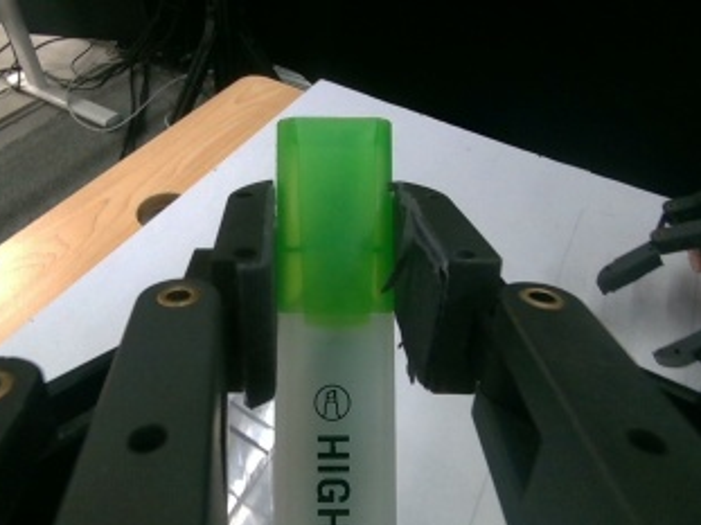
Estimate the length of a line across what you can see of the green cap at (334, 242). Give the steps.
Actual size ~ 3.8 cm
Edge pixels: (334, 118), (334, 323)
Size in the image = 323 - 118 = 205 px
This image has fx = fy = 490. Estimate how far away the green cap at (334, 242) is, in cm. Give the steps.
Depth = focal length * actual size / size in the image = 490 * 3.8 / 205 = 9.1 cm
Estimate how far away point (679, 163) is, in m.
0.856
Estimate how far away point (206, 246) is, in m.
0.385
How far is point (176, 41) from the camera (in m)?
1.837
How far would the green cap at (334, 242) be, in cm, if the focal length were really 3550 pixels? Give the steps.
Depth = focal length * actual size / size in the image = 3550 * 3.8 / 205 = 65.8 cm
